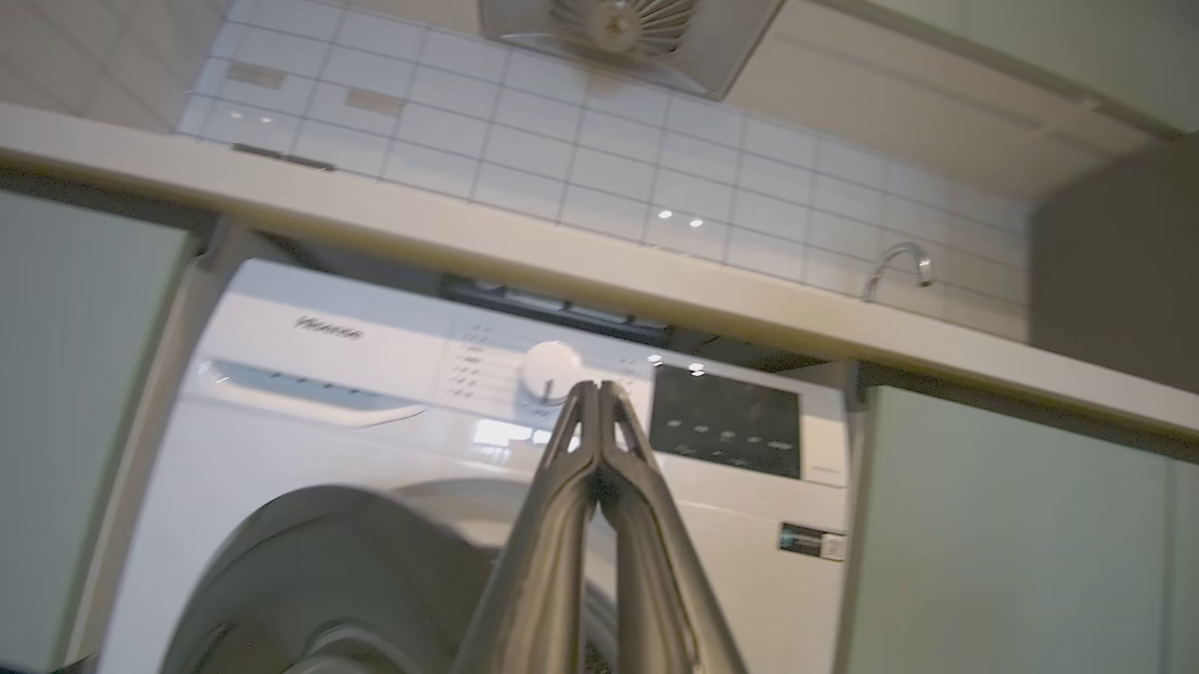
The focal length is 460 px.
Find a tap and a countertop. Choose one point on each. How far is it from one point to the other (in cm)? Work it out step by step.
Tap: pixel (925, 268), depth: about 90.3 cm
Countertop: pixel (562, 262), depth: about 38.1 cm
Offset in the image plane: about 68.6 cm
Depth offset = 90.3 - 38.1 = 52.2 cm
Total distance = sqrt(offset in the image plane^2 + depth offset^2) = sqrt(68.6^2 + 52.2^2) = 86.2 cm
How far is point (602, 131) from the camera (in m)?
0.923
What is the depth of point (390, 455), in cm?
36.6
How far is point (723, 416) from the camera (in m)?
0.401
